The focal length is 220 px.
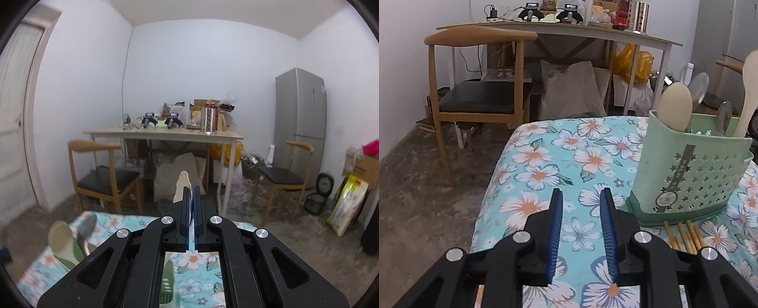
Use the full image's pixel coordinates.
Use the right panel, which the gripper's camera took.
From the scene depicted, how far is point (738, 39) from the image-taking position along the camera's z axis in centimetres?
133.4

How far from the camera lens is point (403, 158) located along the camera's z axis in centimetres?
105.3

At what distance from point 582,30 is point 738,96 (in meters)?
1.83

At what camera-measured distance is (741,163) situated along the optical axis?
0.738 feet

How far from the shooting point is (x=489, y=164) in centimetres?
112.1

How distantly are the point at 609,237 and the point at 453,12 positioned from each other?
7.494ft

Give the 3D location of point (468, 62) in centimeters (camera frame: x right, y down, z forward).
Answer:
(-82.7, -73.0, 154.1)

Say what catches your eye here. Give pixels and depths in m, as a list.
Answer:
- floral tablecloth [543,160]: 0.355 m
- metal spoon [725,114]: 0.235 m
- cluttered table [564,32]: 0.862 m
- beige wooden spoon [676,107]: 0.196 m
- mint-green utensil holder [689,171]: 0.219 m
- wooden chair [478,82]: 0.991 m

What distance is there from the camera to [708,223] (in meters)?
0.26

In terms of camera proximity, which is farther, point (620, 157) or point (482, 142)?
point (482, 142)

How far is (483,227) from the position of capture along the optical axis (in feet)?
0.83

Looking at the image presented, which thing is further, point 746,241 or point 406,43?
point 406,43

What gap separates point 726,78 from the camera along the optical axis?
155.1cm

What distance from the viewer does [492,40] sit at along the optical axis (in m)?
0.57

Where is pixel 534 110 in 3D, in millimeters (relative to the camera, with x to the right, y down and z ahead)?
(-224, -284, 1398)

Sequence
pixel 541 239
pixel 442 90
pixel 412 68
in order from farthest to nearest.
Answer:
pixel 442 90, pixel 412 68, pixel 541 239

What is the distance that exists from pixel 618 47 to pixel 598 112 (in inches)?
33.04

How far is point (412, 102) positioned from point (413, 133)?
0.764ft
